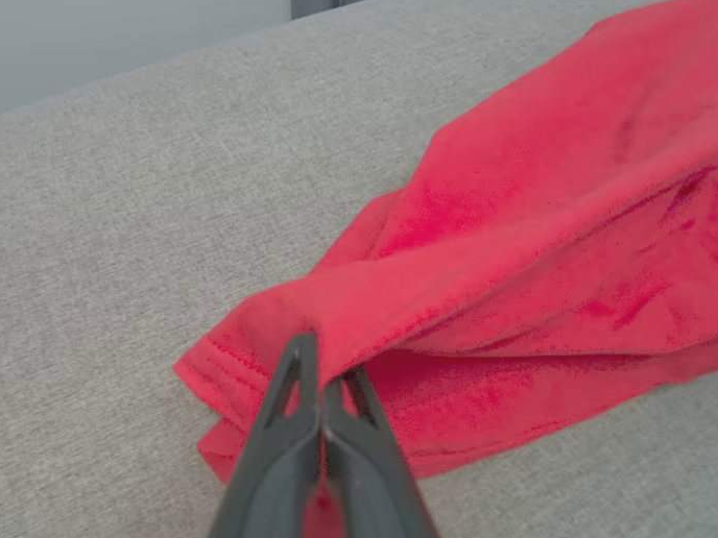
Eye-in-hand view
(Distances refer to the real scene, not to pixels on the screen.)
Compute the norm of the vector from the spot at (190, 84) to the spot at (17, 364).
I'd say 17.2 centimetres.
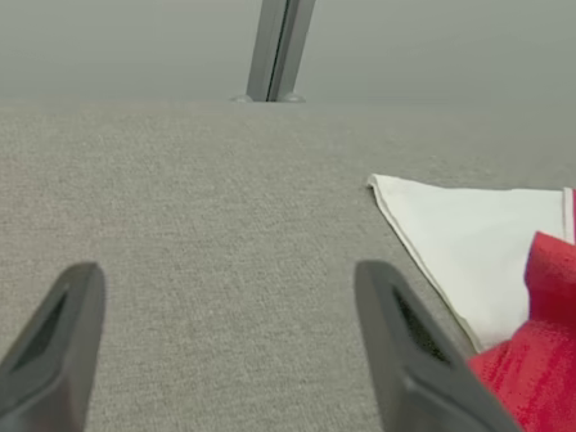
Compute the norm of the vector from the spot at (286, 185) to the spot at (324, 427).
I'd say 15.9 centimetres.
